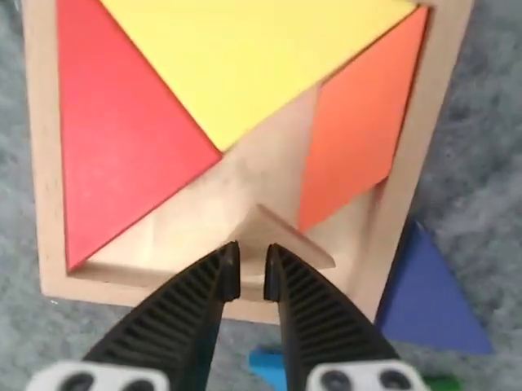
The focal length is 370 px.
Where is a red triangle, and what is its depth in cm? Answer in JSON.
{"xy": [114, 138], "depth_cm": 11.5}
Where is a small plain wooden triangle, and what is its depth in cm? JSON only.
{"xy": [285, 235], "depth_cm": 13.1}
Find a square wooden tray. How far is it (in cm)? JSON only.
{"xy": [45, 244], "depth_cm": 12.9}
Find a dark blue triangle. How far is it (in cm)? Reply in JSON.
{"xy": [428, 300], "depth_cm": 13.4}
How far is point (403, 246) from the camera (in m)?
0.132
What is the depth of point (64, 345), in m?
0.155
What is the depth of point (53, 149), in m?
0.118
